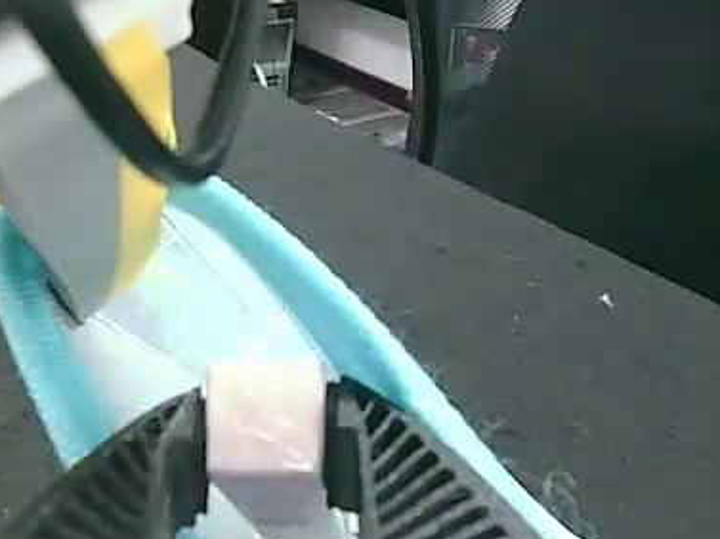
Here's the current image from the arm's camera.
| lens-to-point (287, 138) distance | 48.3cm. |
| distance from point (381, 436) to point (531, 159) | 66.6cm. |
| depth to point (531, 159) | 75.4cm. |
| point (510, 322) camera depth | 36.8cm. |
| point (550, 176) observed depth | 74.7cm. |
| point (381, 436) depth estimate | 11.5cm. |
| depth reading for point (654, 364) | 35.7cm. |
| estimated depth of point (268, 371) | 12.8cm. |
